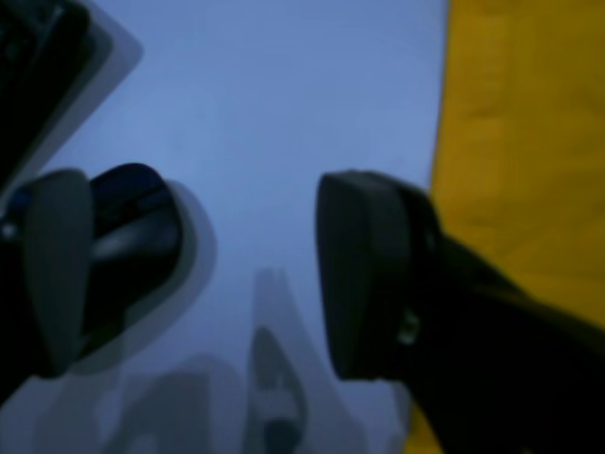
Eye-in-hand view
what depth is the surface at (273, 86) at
0.222m
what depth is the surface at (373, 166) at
0.196m
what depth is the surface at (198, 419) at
0.200m
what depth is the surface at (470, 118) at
0.185m
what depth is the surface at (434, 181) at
0.184m
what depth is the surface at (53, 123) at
0.270m
